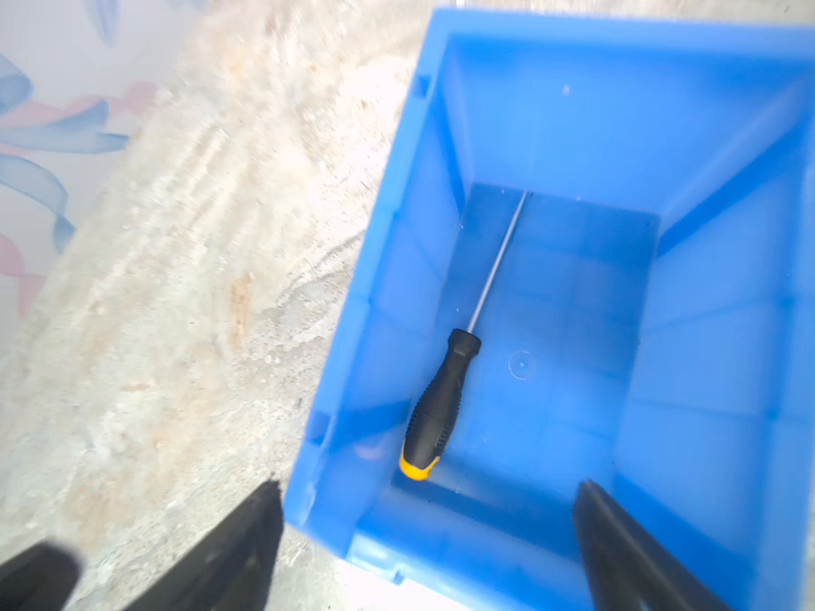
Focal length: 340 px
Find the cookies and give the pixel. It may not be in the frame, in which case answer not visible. not visible
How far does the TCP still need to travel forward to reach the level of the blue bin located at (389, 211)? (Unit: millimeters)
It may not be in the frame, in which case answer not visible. 77
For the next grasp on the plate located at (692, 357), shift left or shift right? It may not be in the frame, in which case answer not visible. not visible
